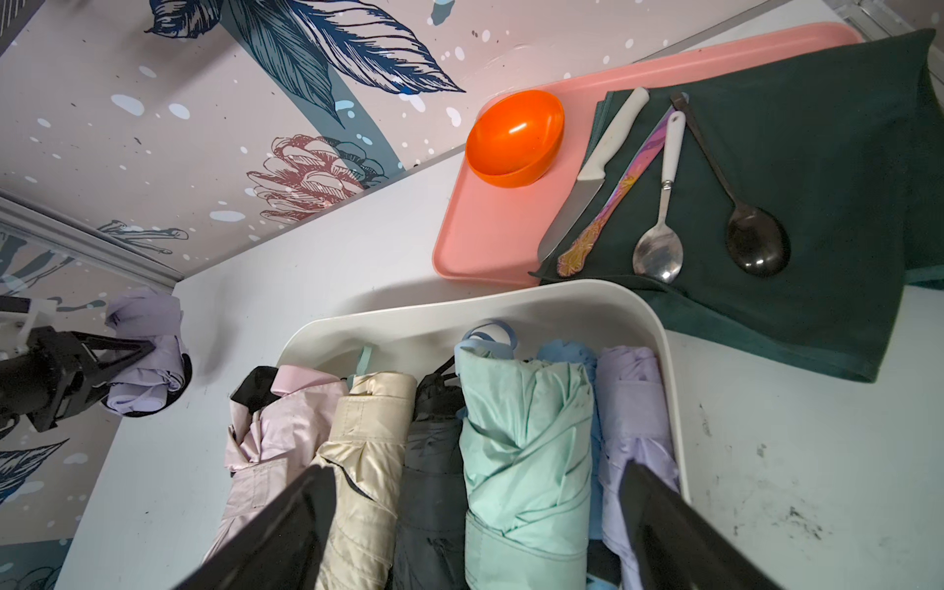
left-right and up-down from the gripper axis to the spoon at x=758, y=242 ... right: 0.220 m, up: 0.005 m
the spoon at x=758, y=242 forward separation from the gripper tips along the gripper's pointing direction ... 0.185 m
